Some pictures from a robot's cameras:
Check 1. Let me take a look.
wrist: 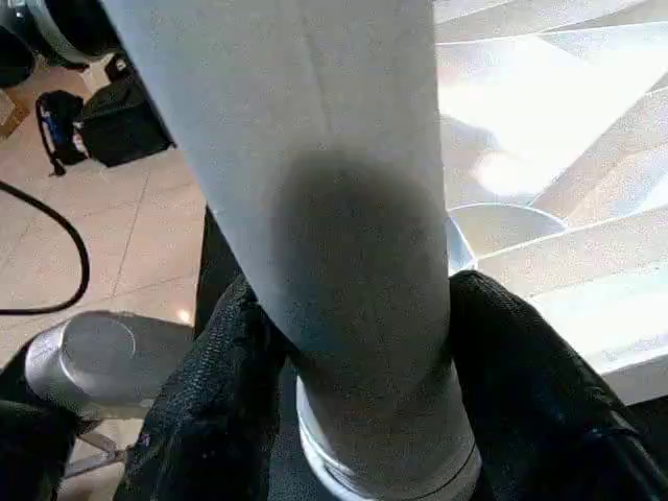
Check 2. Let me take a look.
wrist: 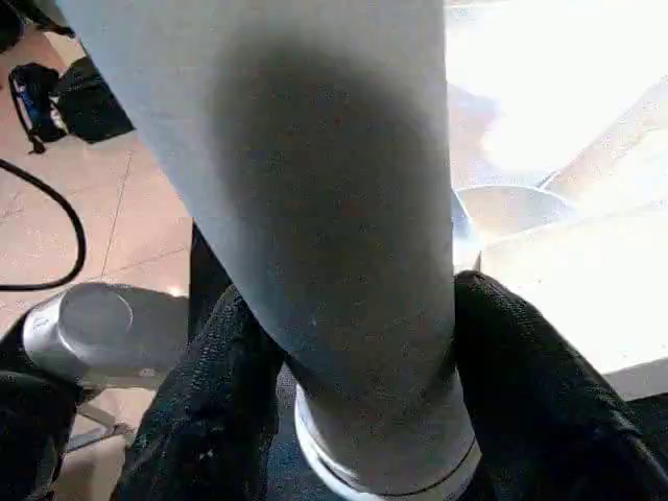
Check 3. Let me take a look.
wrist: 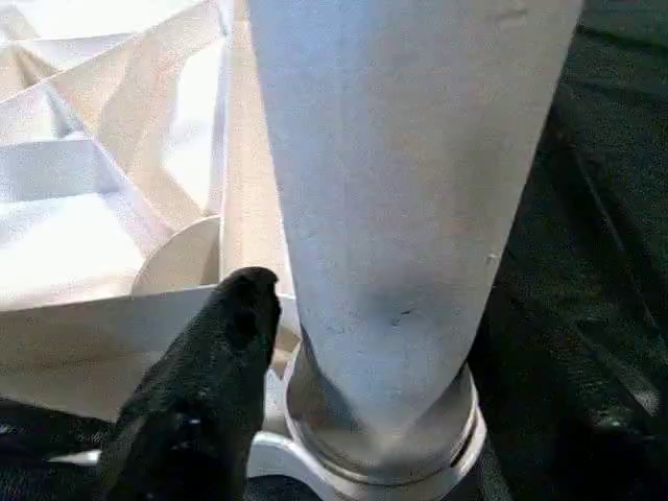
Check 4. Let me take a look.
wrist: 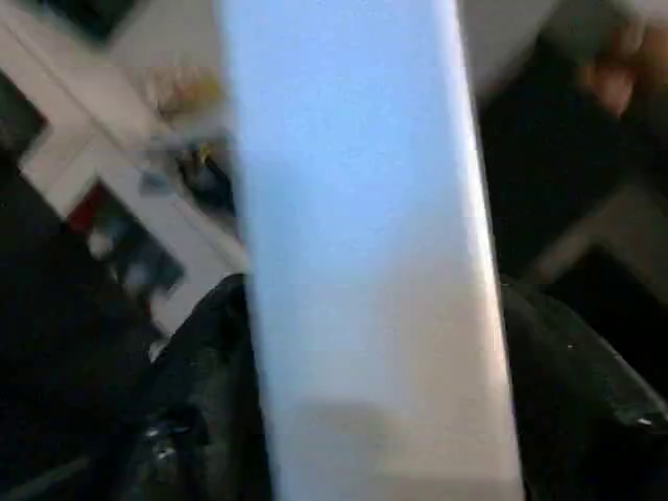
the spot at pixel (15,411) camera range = 16.6 in.
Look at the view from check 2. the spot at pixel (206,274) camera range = 9.0 in.
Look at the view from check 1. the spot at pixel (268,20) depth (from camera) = 1.9 in.
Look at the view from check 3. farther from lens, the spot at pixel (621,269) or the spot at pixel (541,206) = The spot at pixel (541,206).
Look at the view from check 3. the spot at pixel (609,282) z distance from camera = 8.1 in.
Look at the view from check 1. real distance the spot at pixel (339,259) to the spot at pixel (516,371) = 1.5 in.
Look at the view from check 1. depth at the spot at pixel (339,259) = 2.7 in.
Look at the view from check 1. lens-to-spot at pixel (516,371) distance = 2.8 in.
